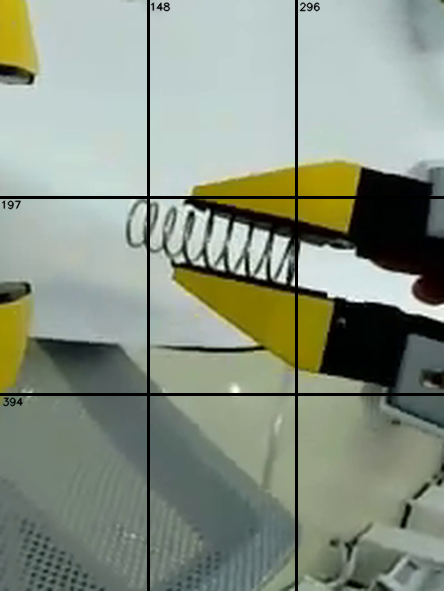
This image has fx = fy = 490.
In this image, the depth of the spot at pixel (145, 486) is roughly 246 millimeters.
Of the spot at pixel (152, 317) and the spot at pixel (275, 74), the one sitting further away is the spot at pixel (275, 74).
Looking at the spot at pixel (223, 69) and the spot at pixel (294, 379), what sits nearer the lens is the spot at pixel (223, 69).
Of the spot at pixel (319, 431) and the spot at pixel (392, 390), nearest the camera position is the spot at pixel (392, 390).
